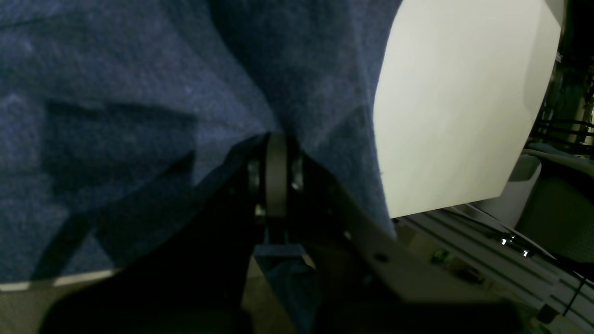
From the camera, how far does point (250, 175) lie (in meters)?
0.087

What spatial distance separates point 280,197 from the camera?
0.302 ft

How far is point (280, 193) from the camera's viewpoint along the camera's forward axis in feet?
0.300

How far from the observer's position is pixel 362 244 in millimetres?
63

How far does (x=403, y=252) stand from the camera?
0.062 metres

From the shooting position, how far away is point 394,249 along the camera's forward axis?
0.207 ft

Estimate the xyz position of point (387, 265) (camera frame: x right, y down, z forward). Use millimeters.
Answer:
(21, 22, 57)

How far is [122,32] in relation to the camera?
8.3 centimetres

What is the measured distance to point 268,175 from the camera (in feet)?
0.296

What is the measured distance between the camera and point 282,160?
92 millimetres
